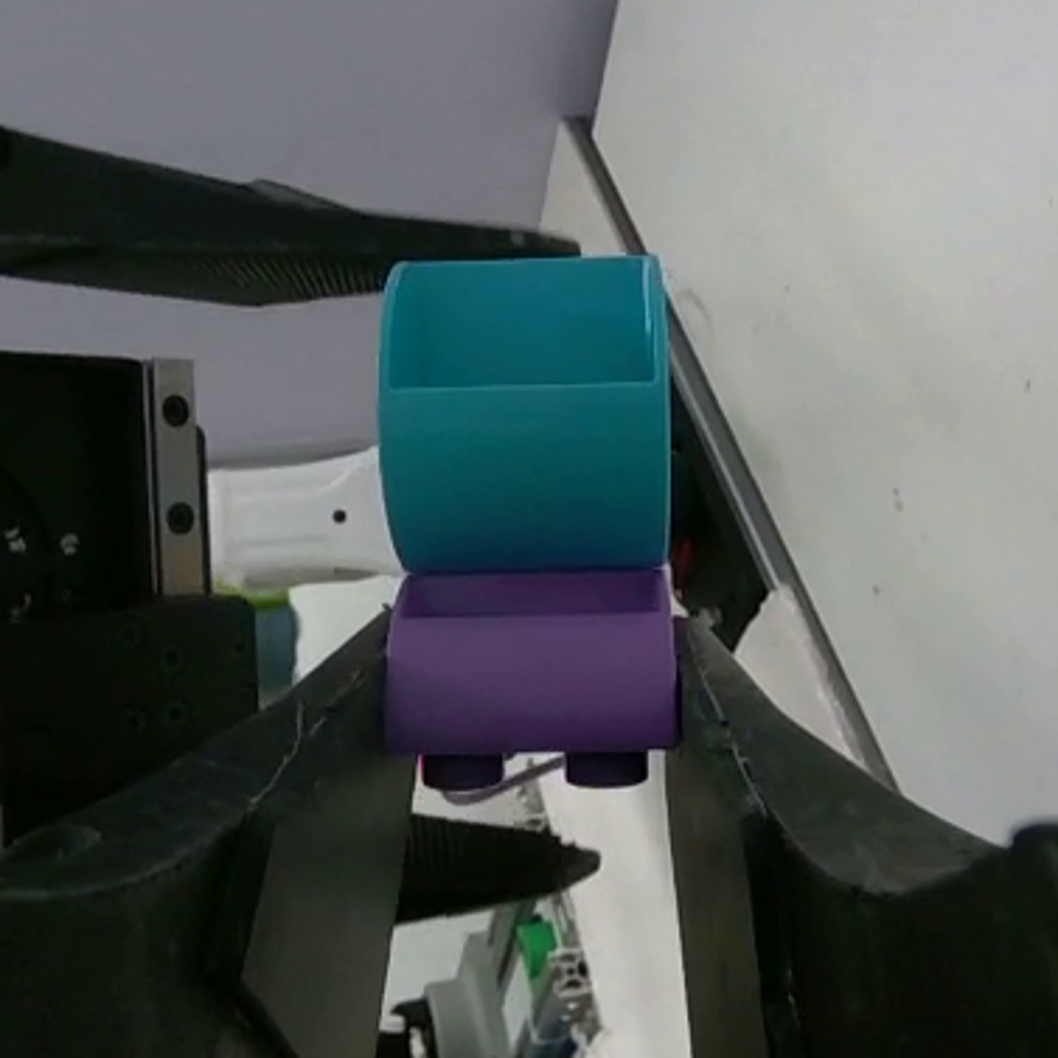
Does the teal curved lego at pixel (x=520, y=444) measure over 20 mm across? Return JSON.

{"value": true}

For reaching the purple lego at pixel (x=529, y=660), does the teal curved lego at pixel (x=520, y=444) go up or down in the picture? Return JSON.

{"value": "down"}

